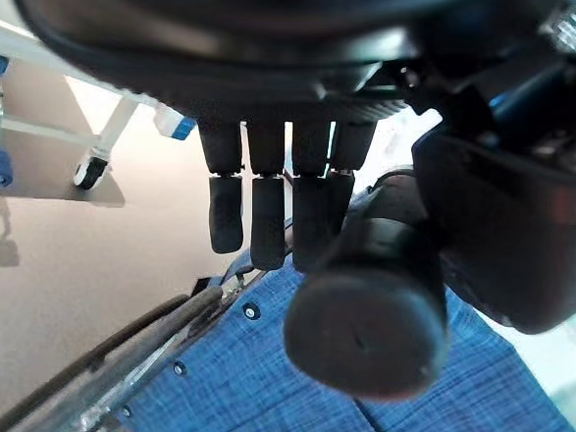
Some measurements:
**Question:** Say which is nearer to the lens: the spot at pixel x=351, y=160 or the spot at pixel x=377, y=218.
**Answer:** The spot at pixel x=377, y=218.

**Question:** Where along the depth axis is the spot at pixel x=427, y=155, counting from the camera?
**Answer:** 6.8 cm.

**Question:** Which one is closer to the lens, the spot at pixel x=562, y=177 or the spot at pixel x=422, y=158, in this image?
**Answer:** The spot at pixel x=562, y=177.

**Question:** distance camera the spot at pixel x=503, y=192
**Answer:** 5.6 cm.

